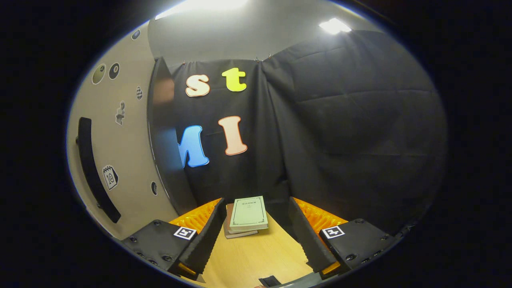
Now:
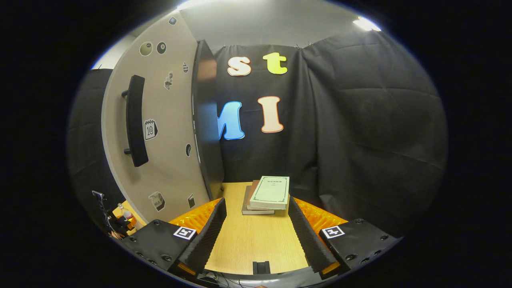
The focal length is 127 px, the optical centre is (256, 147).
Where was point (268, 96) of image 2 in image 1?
[228, 116]
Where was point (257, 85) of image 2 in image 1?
[216, 106]
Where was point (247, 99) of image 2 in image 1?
[207, 121]
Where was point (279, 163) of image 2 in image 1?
[249, 182]
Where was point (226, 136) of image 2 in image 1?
[190, 163]
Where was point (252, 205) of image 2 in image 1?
[234, 230]
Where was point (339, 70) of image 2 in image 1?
[299, 82]
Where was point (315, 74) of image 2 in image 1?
[275, 88]
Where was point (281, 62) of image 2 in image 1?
[240, 78]
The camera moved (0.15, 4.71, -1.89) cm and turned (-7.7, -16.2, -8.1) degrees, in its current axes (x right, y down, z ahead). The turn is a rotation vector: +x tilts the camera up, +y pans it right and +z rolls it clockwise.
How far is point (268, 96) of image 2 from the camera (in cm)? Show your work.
In image 1: (228, 116)
Lens distortion: too large to triangulate
Depth by eye ≈ 88.9 cm
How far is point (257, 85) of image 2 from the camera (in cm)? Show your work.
In image 1: (216, 106)
Lens distortion: too large to triangulate
Depth by eye ≈ 86.8 cm
